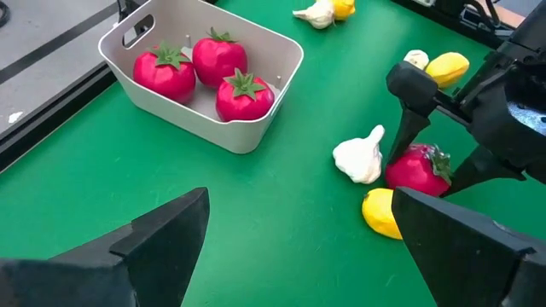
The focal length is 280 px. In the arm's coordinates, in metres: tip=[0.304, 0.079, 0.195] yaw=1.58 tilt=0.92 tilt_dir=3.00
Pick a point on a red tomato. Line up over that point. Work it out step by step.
Red tomato: pixel (420, 171)
Spot straight below the gripper: (249, 279)
Error right in the image ≈ 0.173 m
Error up in the image ≈ 0.101 m
Image right, in the arm's axes = (cos(yaw), sin(yaw)) = (cos(1.58), sin(1.58)) = (-0.009, 1.000)
Image up, in the arm's axes = (-sin(yaw), cos(yaw)) = (-1.000, -0.009)
Move = error right × image right + error up × image up = 0.173 × (-0.009, 1.000) + 0.101 × (-1.000, -0.009) = (-0.103, 0.172) m
Goal = tip + move = (0.304, 0.079) + (-0.103, 0.172) = (0.201, 0.251) m
Distance to move = √((-0.103)² + 0.172²) = 0.200 m
Lined up to begin with (within 0.02 m)? 0.200 ≥ 0.02, so no
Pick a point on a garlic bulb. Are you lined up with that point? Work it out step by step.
Garlic bulb: pixel (357, 153)
Spot straight below the gripper: (249, 279)
Error right in the image ≈ 0.116 m
Error up in the image ≈ 0.134 m
Image right, in the arm's axes = (cos(yaw), sin(yaw)) = (cos(1.58), sin(1.58)) = (-0.009, 1.000)
Image up, in the arm's axes = (-sin(yaw), cos(yaw)) = (-1.000, -0.009)
Move = error right × image right + error up × image up = 0.116 × (-0.009, 1.000) + 0.134 × (-1.000, -0.009) = (-0.135, 0.115) m
Goal = tip + move = (0.304, 0.079) + (-0.135, 0.115) = (0.169, 0.194) m
Distance to move = √((-0.135)² + 0.115²) = 0.177 m
Lined up (within 0.02 m)? 0.177 ≥ 0.02, so no
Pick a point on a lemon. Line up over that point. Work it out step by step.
Lemon: pixel (378, 199)
Spot straight below the gripper: (249, 279)
Error right in the image ≈ 0.133 m
Error up in the image ≈ 0.078 m
Image right, in the arm's axes = (cos(yaw), sin(yaw)) = (cos(1.58), sin(1.58)) = (-0.009, 1.000)
Image up, in the arm's axes = (-sin(yaw), cos(yaw)) = (-1.000, -0.009)
Move = error right × image right + error up × image up = 0.133 × (-0.009, 1.000) + 0.078 × (-1.000, -0.009) = (-0.079, 0.132) m
Goal = tip + move = (0.304, 0.079) + (-0.079, 0.132) = (0.225, 0.211) m
Distance to move = √((-0.079)² + 0.132²) = 0.154 m
Lined up to begin with (within 0.02 m)? 0.154 ≥ 0.02, so no
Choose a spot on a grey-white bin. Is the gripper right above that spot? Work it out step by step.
Grey-white bin: pixel (184, 17)
Spot straight below the gripper: (249, 279)
Error right in the image ≈ -0.107 m
Error up in the image ≈ 0.307 m
Image right, in the arm's axes = (cos(yaw), sin(yaw)) = (cos(1.58), sin(1.58)) = (-0.009, 1.000)
Image up, in the arm's axes = (-sin(yaw), cos(yaw)) = (-1.000, -0.009)
Move = error right × image right + error up × image up = -0.107 × (-0.009, 1.000) + 0.307 × (-1.000, -0.009) = (-0.306, -0.110) m
Goal = tip + move = (0.304, 0.079) + (-0.306, -0.110) = (-0.002, -0.031) m
Distance to move = √((-0.306)² + (-0.110)²) = 0.325 m
Lined up (within 0.02 m)? 0.325 ≥ 0.02, so no
